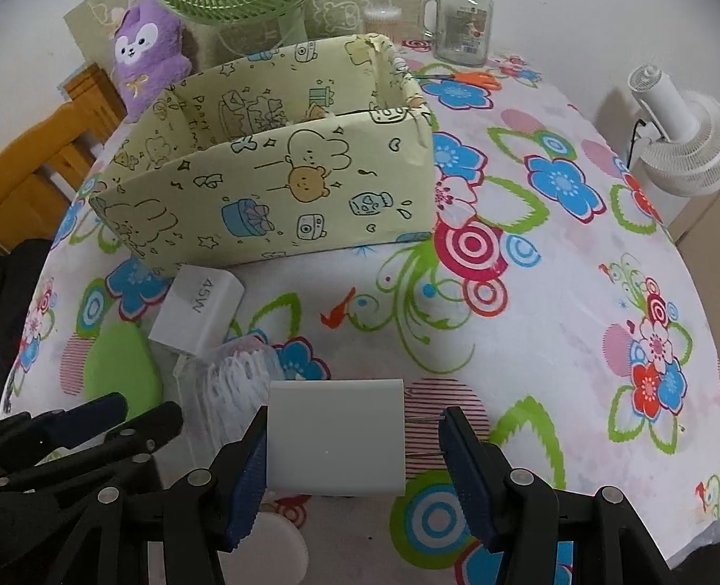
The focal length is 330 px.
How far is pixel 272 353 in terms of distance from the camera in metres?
0.17

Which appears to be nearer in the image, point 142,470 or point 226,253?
point 142,470

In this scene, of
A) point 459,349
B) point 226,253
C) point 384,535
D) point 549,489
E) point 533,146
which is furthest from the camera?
point 533,146

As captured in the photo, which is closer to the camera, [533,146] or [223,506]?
[223,506]

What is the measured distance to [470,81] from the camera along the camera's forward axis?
1.101ft

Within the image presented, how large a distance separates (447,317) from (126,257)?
274 mm

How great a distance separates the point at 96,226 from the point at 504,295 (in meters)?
0.41

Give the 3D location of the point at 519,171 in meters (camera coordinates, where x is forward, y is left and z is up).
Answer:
(0.246, -0.137, 0.109)

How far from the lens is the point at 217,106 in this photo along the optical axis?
23.1 centimetres

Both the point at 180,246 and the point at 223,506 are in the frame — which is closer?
the point at 223,506

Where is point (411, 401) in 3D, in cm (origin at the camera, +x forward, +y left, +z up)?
(16.6, -2.8, -5.8)

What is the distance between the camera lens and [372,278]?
0.20 metres

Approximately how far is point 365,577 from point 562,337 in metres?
0.18

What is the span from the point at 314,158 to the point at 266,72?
151mm

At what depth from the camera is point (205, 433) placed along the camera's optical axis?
0.16 metres

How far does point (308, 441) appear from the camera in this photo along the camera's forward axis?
0.09m

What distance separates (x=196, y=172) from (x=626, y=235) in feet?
1.03

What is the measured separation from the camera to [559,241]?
0.683 feet

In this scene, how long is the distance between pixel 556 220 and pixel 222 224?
236mm

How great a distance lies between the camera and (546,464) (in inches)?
5.51

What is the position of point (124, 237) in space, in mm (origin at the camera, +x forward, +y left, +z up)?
(167, 150, 40)

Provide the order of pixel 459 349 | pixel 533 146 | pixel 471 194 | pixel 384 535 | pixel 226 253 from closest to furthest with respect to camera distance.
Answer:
1. pixel 384 535
2. pixel 459 349
3. pixel 226 253
4. pixel 471 194
5. pixel 533 146

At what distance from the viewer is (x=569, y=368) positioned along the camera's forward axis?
16.4 cm
